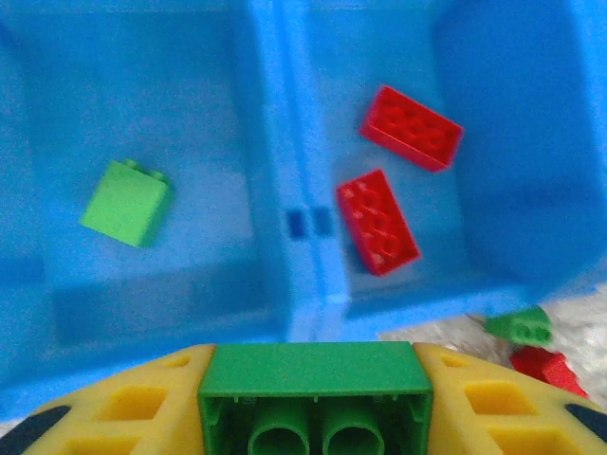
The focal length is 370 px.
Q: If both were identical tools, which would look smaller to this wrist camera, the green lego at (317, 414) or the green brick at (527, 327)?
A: The green brick.
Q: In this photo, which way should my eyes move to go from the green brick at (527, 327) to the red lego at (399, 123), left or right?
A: Left.
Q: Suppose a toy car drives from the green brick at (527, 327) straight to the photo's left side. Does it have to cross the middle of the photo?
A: Yes.
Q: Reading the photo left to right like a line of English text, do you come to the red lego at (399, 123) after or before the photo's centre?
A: After.
